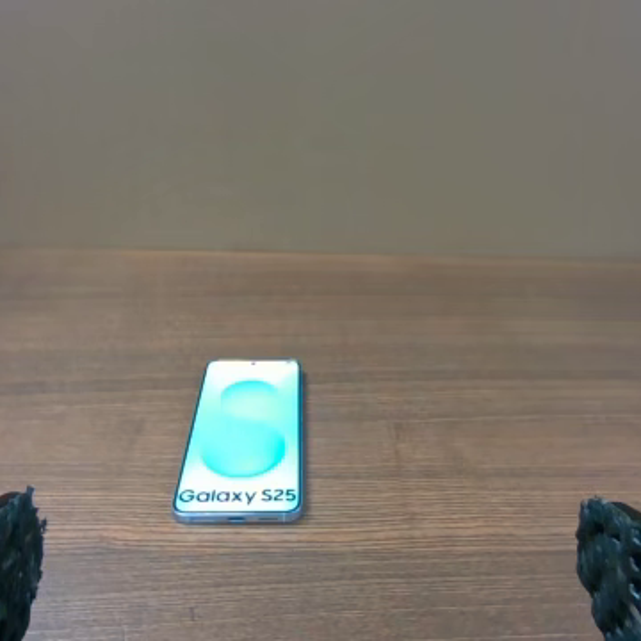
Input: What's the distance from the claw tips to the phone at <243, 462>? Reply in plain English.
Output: Straight-line range from the fingertips to the phone at <243, 462>: 24.9 centimetres.
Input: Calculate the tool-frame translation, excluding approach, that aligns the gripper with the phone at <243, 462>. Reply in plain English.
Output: The alignment correction needed for the phone at <243, 462> in the tool frame is 4.5 centimetres to the left and 14.9 centimetres down.
